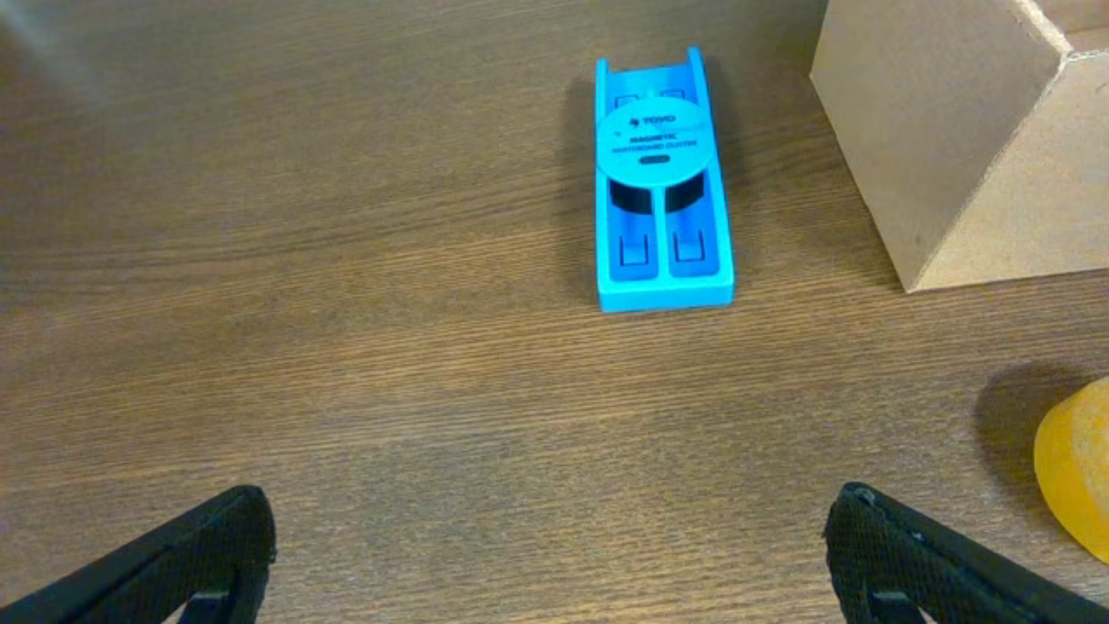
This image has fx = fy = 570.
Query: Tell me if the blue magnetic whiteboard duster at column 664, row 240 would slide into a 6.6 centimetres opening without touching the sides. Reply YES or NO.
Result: YES.
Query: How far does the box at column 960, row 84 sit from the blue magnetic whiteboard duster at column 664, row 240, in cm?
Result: 10.4
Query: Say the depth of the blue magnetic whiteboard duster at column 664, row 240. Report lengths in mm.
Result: 222
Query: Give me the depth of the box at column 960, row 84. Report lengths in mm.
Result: 165
